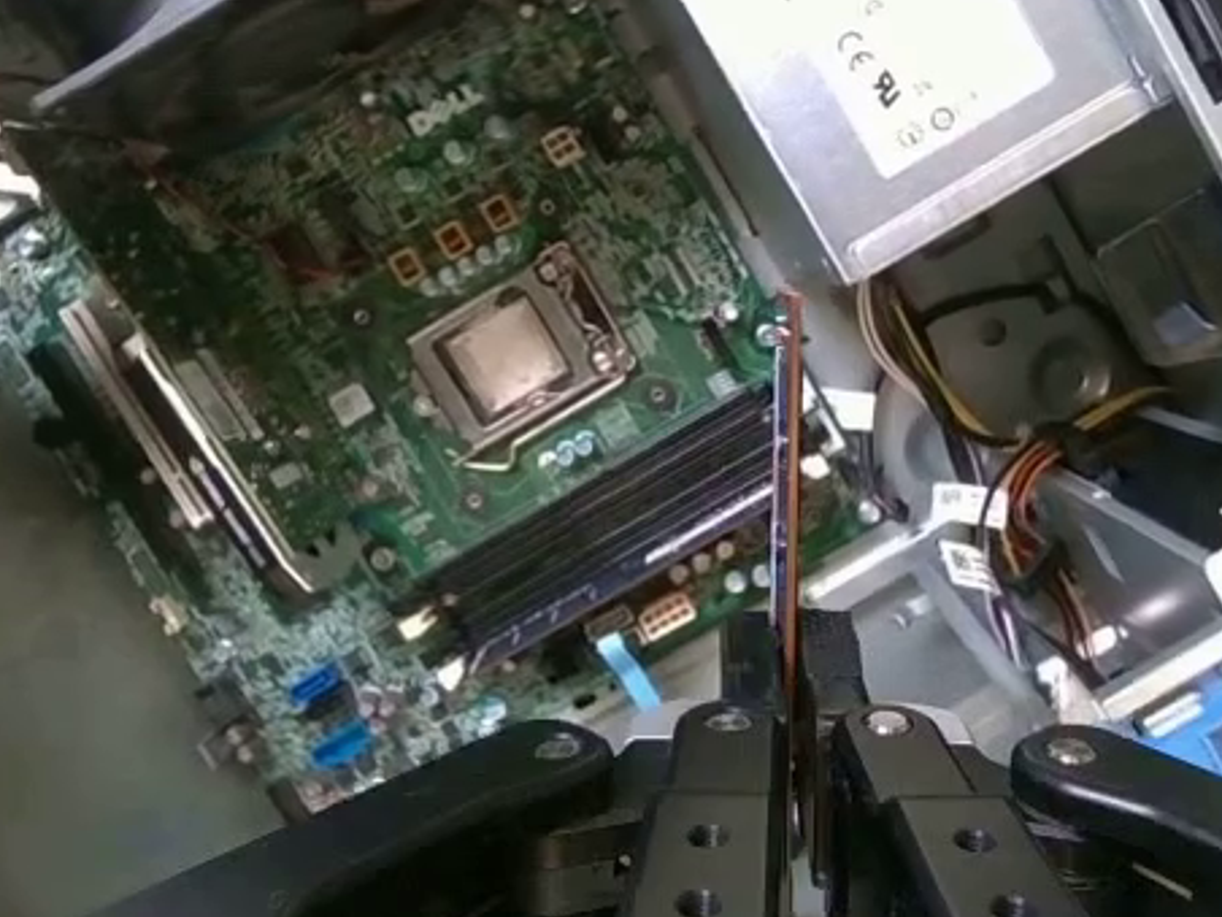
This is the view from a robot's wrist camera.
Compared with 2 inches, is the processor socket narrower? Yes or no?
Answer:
no
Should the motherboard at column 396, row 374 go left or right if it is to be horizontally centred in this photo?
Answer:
right
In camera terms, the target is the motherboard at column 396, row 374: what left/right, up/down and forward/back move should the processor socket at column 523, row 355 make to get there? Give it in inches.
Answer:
left: 1.8; down: 0.3; forward: 0.2
